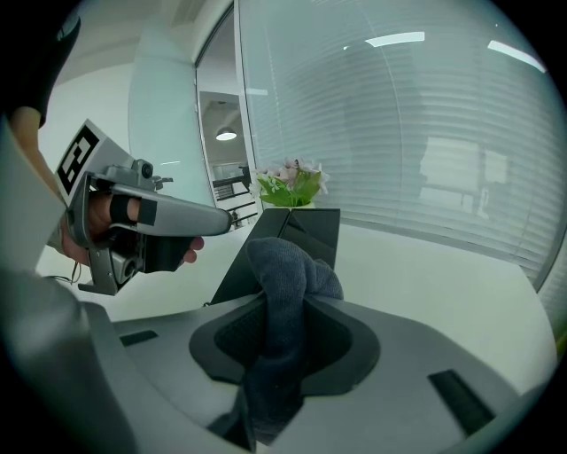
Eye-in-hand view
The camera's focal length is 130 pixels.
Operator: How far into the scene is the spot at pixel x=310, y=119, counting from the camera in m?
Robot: 0.337 m.
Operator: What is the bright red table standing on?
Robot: The table isn't red; it's white.
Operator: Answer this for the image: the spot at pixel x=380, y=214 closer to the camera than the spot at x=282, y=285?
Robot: No.
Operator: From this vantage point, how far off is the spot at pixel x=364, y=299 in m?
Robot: 0.152 m.
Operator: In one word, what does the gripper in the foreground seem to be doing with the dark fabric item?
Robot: Holding
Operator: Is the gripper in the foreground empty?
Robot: No, it's holding something.
